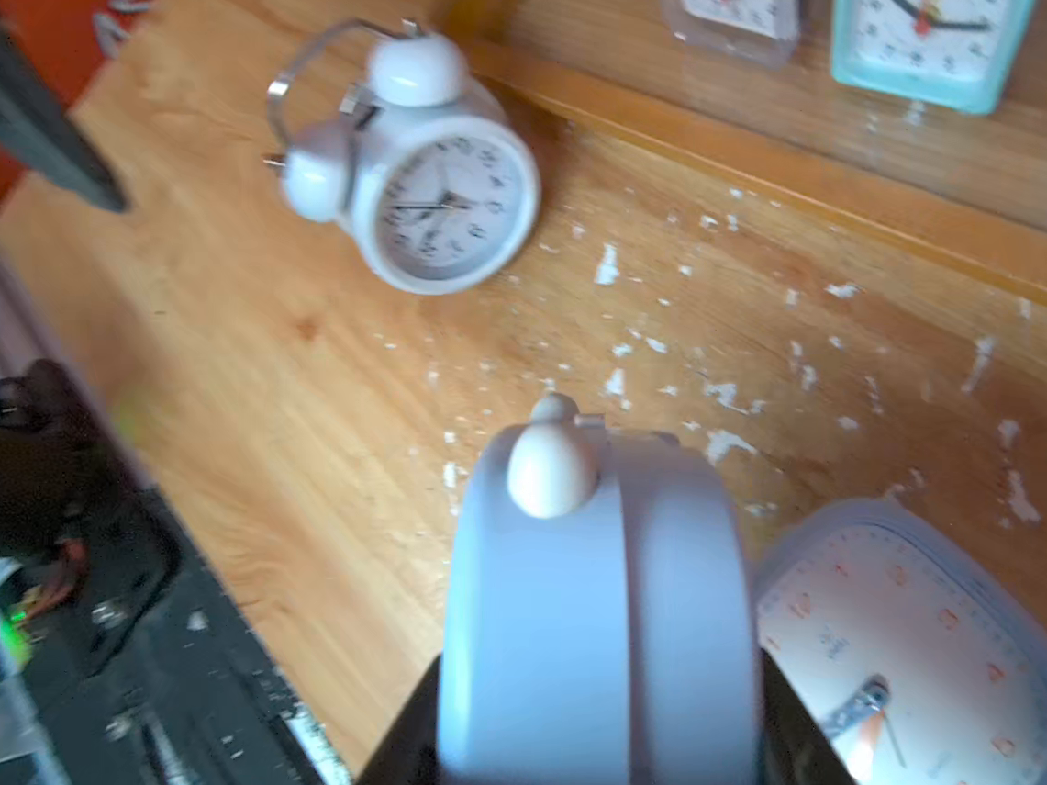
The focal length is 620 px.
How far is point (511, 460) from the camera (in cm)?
8.3
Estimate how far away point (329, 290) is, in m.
0.344
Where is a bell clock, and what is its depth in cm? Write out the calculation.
Location: (425, 187)
Opposite edges: (316, 221), (488, 92)
Size in pixels = √((488 - 316)² + (221 - 92)²) = 215 px
Actual size ≈ 8.3 cm
Depth = focal length · actual size / size in pixels = 620 · 8.3 / 215 = 23.9 cm
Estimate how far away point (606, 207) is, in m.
0.297
